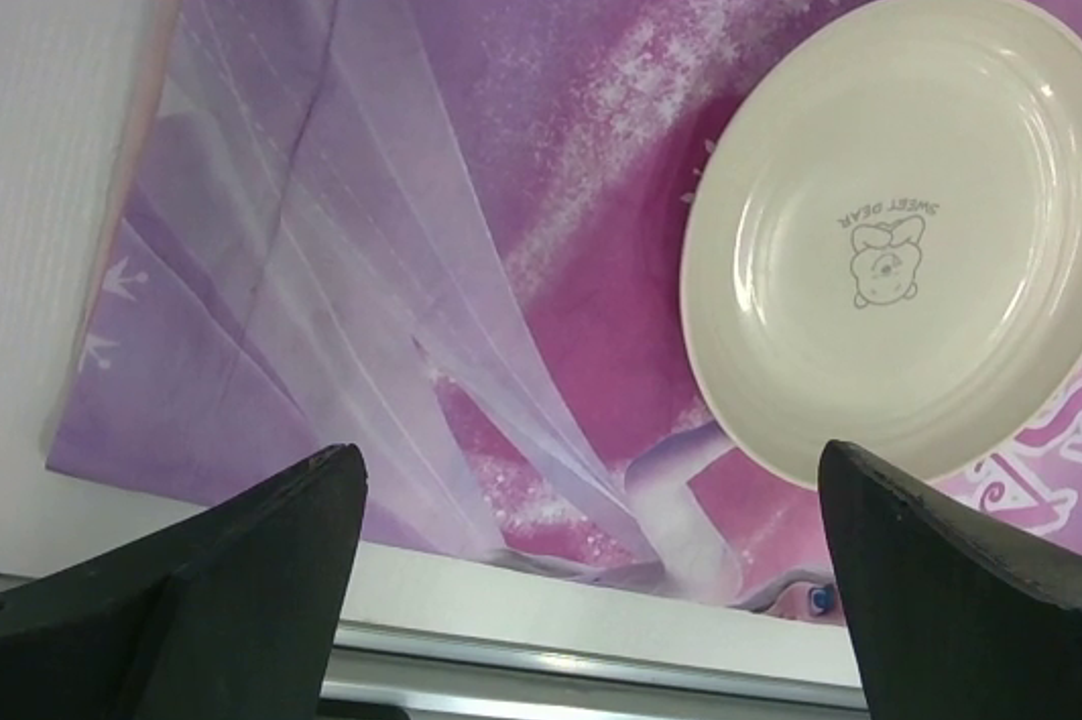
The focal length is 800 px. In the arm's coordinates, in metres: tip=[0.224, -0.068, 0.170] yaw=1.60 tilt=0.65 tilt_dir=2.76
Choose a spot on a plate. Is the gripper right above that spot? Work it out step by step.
Plate: pixel (910, 222)
Where the gripper would land: (473, 302)
Gap right in the picture ≈ 0.179 m
Gap up in the picture ≈ 0.023 m
Picture right, in the arm's axes = (cos(yaw), sin(yaw)) = (cos(1.60), sin(1.60)) = (-0.029, 1.000)
Picture up, in the arm's axes = (-sin(yaw), cos(yaw)) = (-1.000, -0.029)
Move = gap right × picture right + gap up × picture up = 0.179 × (-0.029, 1.000) + 0.023 × (-1.000, -0.029) = (-0.028, 0.178) m
New position = tip + move = (0.224, -0.068) + (-0.028, 0.178) = (0.196, 0.110) m
Distance to move = √((-0.028)² + 0.178²) = 0.180 m
Lined up (within 0.02 m)? 0.180 ≥ 0.02, so no
